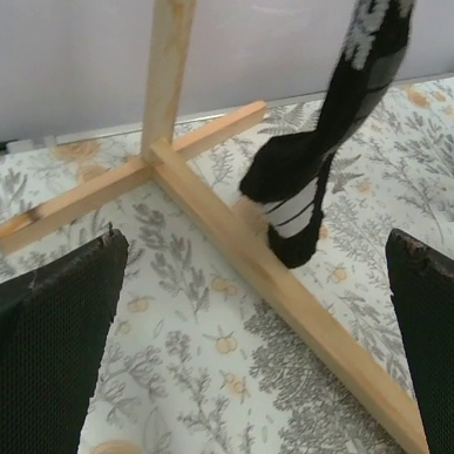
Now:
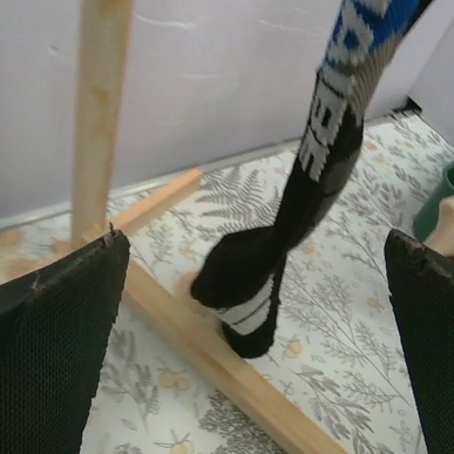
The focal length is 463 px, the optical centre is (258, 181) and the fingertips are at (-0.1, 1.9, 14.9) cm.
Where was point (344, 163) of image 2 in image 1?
[389, 58]
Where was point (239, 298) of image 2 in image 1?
[283, 193]
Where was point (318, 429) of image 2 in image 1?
[355, 346]
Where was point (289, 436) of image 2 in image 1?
[326, 348]
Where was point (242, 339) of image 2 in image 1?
[285, 244]
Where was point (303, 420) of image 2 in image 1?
[341, 335]
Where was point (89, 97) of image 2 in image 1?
[165, 9]
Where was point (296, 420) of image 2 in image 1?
[334, 334]
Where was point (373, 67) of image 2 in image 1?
out of view
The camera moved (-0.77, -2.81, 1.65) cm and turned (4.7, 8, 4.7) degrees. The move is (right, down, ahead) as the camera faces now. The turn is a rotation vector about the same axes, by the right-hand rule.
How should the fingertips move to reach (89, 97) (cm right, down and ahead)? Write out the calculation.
Same point in image 1: (165, 9)
Lens distortion: small
Without the rotation = (165, 9) rotated by (-4.7, -8, -4.7) degrees = (86, 56)
Parallax in y = 56 − 97 = -41 px
Pixels from centre = 56 − 181 = -125 px
Depth = (focal length × move down − pixels from centre × move ahead) / parallax = (463 × (-2.81) − (-125) × 1.65) / (-41) = (-1301.03 − (-206.25)) / (-41) = -1094.78 / (-41) = 26.7 cm
Right of the camera = (x − centre x) × depth / focal length = (89 − 258) × 26.7 / 463 = -9.7 cm
Down from the camera = (y − centre y) × depth / focal length = (97 − 181) × 26.7 / 463 = -4.8 cm
From the fingertips = (right, down, depth) − fingertips = (-9.7, -4.8, 26.7) − (-0.1, 1.9, 14.9) = (-9.6, -6.7, 11.8) cm
Between the fingers? no
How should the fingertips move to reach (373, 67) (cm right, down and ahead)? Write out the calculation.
Same point in image 1: out of view, so can't triangulate
Estimated depth ≈ 18.0 cm
Right of the camera = (x − centre x) × depth / focal length = (373 − 258) × 18.0 / 463 = 4.5 cm
Down from the camera = (y − centre y) × depth / focal length = (67 − 181) × 18.0 / 463 = -4.4 cm
From the fingertips = (right, down, depth) − fingertips = (4.5, -4.4, 18.0) − (-0.1, 1.9, 14.9) = (4.6, -6.3, 3.1) cm
Between the fingers? no
